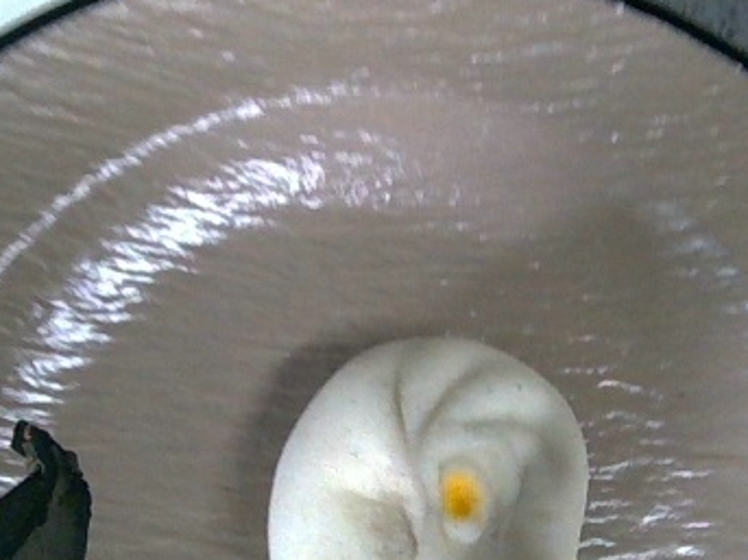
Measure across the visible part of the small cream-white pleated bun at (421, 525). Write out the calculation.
Actual span ≈ 4.7 cm
Edges: (269, 505), (578, 547)
Apparent span = √((578 - 269)² + (547 - 505)²) = 312 px
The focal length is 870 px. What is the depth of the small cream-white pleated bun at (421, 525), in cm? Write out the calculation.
Distance = focal length × actual span / apparent span = 870 × 4.7 / 312 = 13.1 cm
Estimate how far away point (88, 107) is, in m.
0.154
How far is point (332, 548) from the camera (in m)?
0.125
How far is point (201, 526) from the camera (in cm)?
14.6
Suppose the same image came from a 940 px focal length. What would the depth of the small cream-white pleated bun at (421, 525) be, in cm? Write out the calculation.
Distance = focal length × actual span / apparent span = 940 × 4.7 / 312 = 14.2 cm
